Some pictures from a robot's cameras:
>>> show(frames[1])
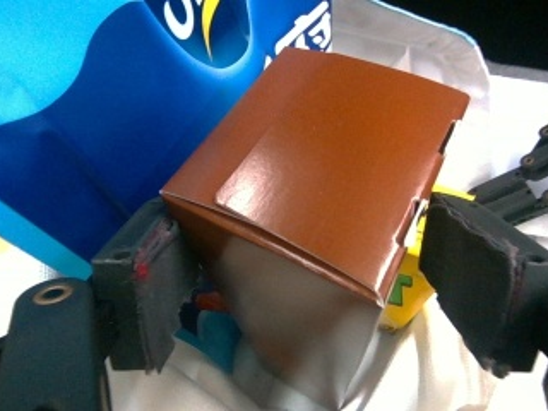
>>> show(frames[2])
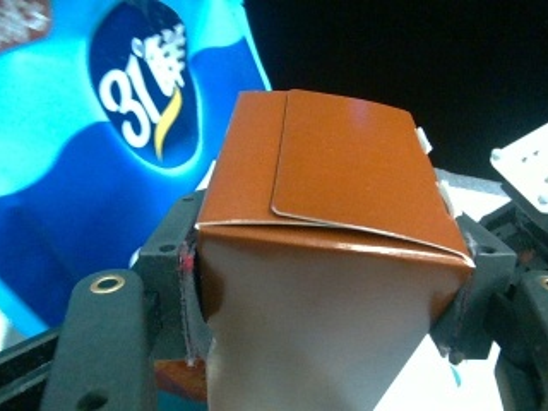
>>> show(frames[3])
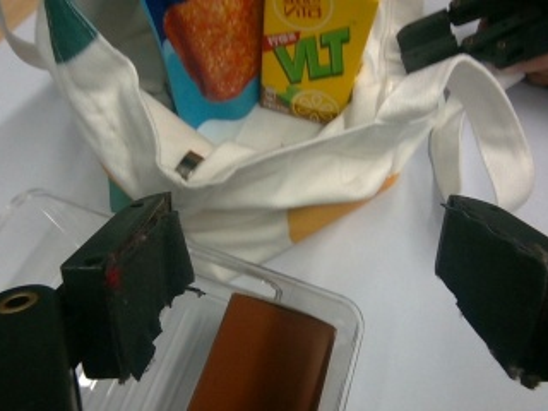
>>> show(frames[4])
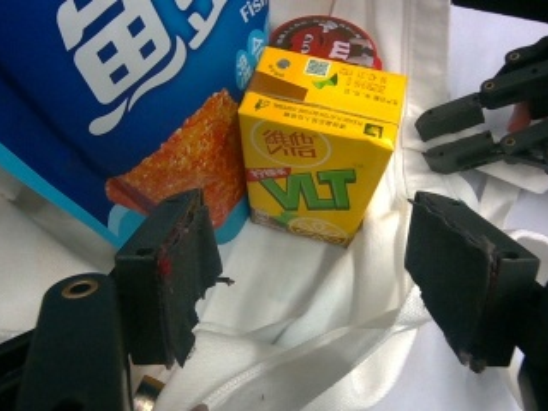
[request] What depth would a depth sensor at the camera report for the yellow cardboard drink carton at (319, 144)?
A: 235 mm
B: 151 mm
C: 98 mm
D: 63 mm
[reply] B
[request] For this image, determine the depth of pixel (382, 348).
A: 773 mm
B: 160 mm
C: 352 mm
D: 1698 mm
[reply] B
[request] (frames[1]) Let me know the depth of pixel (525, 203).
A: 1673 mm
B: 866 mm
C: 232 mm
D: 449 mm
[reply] C
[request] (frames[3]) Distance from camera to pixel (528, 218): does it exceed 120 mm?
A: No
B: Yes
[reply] B
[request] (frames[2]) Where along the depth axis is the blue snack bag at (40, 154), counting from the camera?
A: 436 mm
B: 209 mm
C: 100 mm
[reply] C
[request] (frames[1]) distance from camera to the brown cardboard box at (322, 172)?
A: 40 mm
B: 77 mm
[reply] B
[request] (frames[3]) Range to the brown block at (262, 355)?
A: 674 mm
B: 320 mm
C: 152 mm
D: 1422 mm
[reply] C
